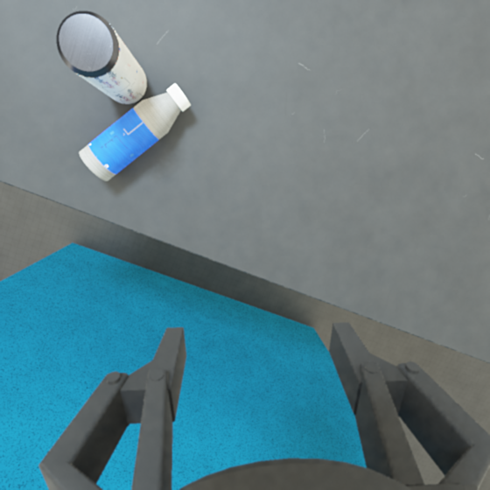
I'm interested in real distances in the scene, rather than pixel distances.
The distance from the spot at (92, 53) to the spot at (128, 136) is 11 cm.
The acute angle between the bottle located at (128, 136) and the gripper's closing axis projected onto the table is 36 degrees.
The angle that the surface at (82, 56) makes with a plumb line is 90 degrees.
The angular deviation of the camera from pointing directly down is 15 degrees.
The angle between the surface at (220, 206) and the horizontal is 0 degrees.
